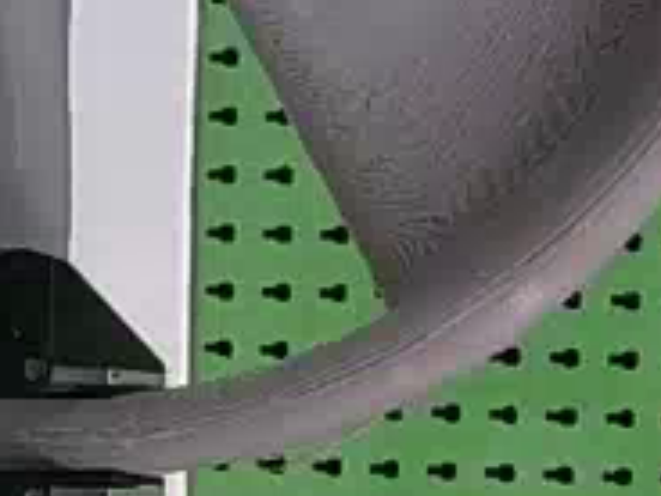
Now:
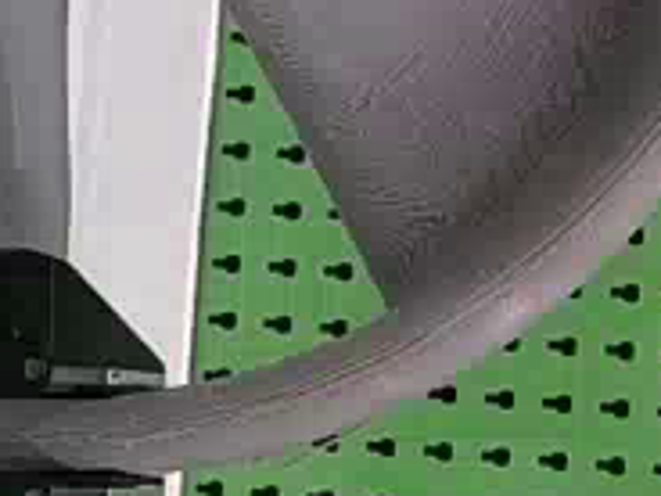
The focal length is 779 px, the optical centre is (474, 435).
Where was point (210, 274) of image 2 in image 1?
[203, 245]
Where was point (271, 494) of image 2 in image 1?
[278, 465]
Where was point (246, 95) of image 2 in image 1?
[229, 58]
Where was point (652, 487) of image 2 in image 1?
out of view
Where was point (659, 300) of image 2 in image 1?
out of view
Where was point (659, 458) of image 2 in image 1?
out of view
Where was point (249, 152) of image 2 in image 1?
[236, 117]
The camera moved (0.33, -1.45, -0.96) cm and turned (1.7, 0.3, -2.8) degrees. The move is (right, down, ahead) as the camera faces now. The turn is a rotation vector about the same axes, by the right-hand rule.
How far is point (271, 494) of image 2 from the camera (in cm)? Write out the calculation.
In image 1: (278, 465)
Lens distortion: small
Corrected for the turn = (278, 465) rotated by (-1.7, -0.3, 2.8) degrees = (272, 478)
Parallax in y = 478 - 494 = -16 px
Pixels from centre = 478 - 435 = 43 px
Depth = (focal length * move down - pixels from centre * move ahead) / parallax = (779 * (-1.45) - 43 * (-0.96)) / (-16) = (-1129.55 - (-41.28)) / (-16) = -1088.27 / (-16) = 68.0 cm
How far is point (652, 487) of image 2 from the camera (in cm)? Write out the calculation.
In image 1: out of view, so can't triangulate
Depth ≈ 67.0 cm
